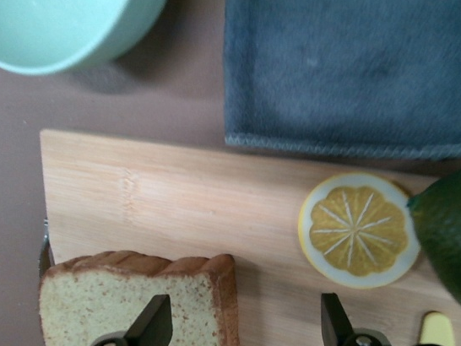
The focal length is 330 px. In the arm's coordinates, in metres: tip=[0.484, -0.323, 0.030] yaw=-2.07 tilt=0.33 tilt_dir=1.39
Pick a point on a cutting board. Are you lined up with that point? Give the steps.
Cutting board: pixel (169, 201)
Going straight down, the gripper lands at: (260, 282)
Gap right in the picture: about -0.056 m
Gap up in the picture: about 0.044 m
Picture right, in the arm's axes = (cos(yaw), sin(yaw)) = (cos(-2.07), sin(-2.07)) = (-0.479, -0.878)
Picture up, in the arm's axes = (-sin(yaw), cos(yaw)) = (0.878, -0.479)
Move = gap right * picture right + gap up * picture up = -0.056 * (-0.479, -0.878) + 0.044 * (0.878, -0.479) = (0.065, 0.028) m
Goal = tip + move = (0.484, -0.323) + (0.065, 0.028) = (0.549, -0.295) m
Distance to move = sqrt(0.065^2 + 0.028^2) = 0.071 m
Lined up (within 0.02 m)? 0.071 >= 0.02, so no
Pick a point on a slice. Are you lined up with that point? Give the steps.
Slice: pixel (359, 240)
Going straight down, the gripper lands at: (260, 282)
Gap right in the picture: about 0.053 m
Gap up in the picture: about 0.032 m
Picture right, in the arm's axes = (cos(yaw), sin(yaw)) = (cos(-2.07), sin(-2.07)) = (-0.479, -0.878)
Picture up, in the arm's axes = (-sin(yaw), cos(yaw)) = (0.878, -0.479)
Move = gap right * picture right + gap up * picture up = 0.053 * (-0.479, -0.878) + 0.032 * (0.878, -0.479) = (0.003, -0.062) m
Goal = tip + move = (0.484, -0.323) + (0.003, -0.062) = (0.487, -0.385) m
Distance to move = sqrt(0.003^2 + (-0.062)^2) = 0.062 m
Lined up (within 0.02 m)? 0.062 >= 0.02, so no
